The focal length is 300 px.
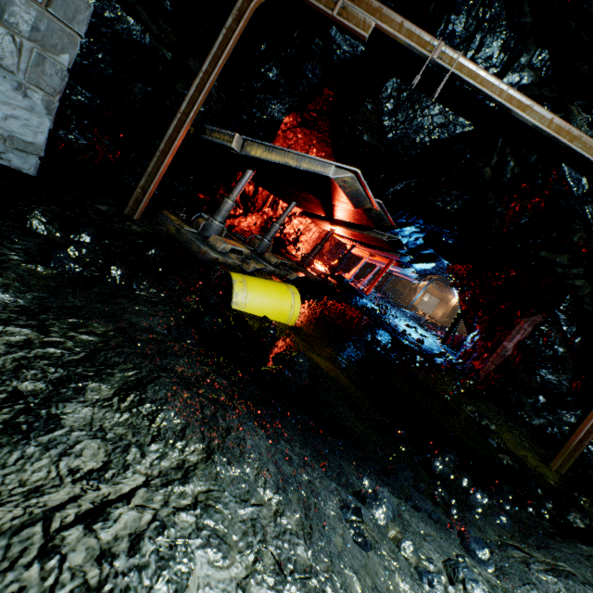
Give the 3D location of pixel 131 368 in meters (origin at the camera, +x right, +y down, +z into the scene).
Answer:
(-0.99, 0.43, 1.78)

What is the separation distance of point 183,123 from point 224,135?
0.59 meters

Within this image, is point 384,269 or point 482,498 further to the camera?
point 384,269

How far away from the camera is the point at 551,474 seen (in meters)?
4.79

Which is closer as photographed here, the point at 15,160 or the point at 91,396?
the point at 91,396

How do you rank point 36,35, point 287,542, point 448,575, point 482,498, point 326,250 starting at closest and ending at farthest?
point 287,542 → point 448,575 → point 482,498 → point 36,35 → point 326,250

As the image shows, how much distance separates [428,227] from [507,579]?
9.64 m

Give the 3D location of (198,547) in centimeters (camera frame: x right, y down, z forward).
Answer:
(-34, 88, 104)

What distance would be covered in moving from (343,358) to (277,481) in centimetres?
336

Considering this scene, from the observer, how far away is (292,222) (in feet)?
38.8

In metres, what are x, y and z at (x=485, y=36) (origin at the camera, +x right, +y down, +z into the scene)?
(3.64, -4.99, 5.69)

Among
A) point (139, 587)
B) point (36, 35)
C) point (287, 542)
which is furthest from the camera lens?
point (36, 35)

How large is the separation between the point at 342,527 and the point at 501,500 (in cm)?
262

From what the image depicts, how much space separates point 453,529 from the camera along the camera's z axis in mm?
2307

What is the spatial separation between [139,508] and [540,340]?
8.43 metres

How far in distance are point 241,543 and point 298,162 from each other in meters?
4.08

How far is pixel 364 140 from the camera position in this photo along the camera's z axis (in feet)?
24.6

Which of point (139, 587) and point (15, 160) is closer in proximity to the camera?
point (139, 587)

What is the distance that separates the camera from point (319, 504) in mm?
1524

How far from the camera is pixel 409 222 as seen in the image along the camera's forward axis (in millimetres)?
10828

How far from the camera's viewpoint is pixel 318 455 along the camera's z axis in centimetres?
210

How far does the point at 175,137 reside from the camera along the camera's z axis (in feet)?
14.3

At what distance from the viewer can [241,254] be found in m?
5.70
